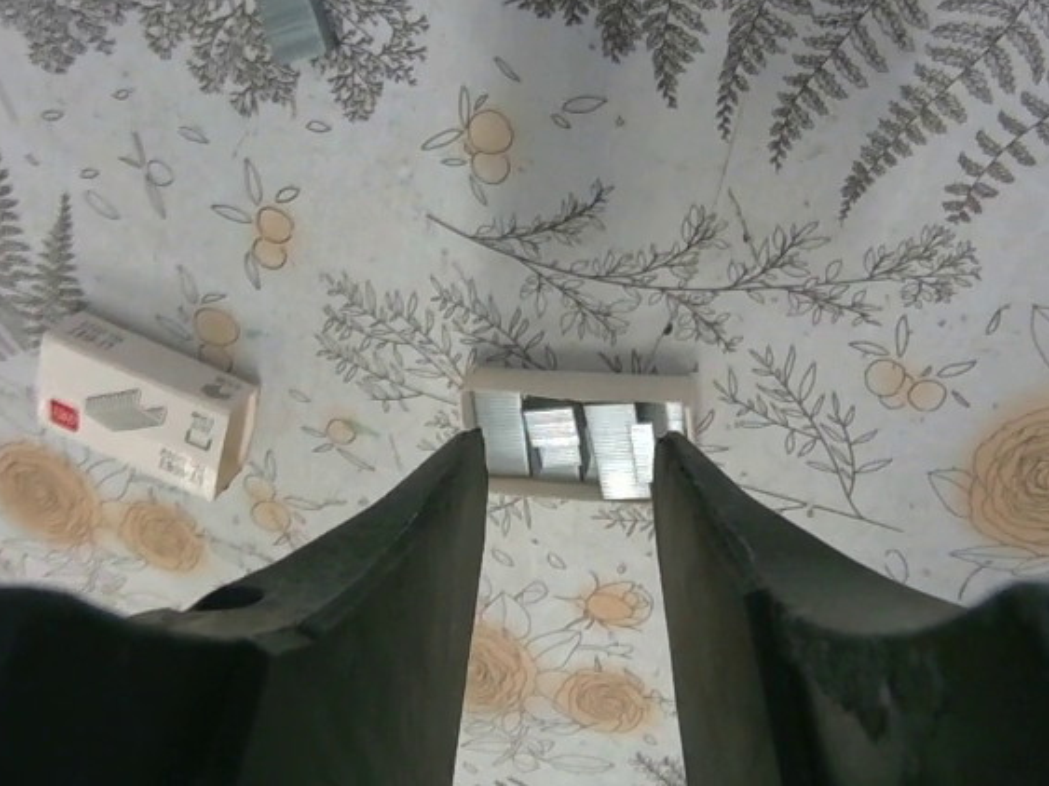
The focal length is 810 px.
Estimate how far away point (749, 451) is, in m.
0.200
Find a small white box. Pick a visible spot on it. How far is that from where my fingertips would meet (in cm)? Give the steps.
Where the fingertips would meet: pixel (567, 447), depth ≈ 14.9 cm
Small white box: pixel (161, 412), depth ≈ 20.9 cm
Forward = object depth - fingertip depth = 20.9 - 14.9 = 6.0 cm
Right of the fingertips ≈ -10.6 cm
Down from the fingertips ≈ -0.1 cm
Straight-line distance = √(forward² + right² + down²) = √(6.0² + (-10.6)² + (-0.1)²) = 12.2 cm
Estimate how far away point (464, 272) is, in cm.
19.4
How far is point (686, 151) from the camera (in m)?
0.172
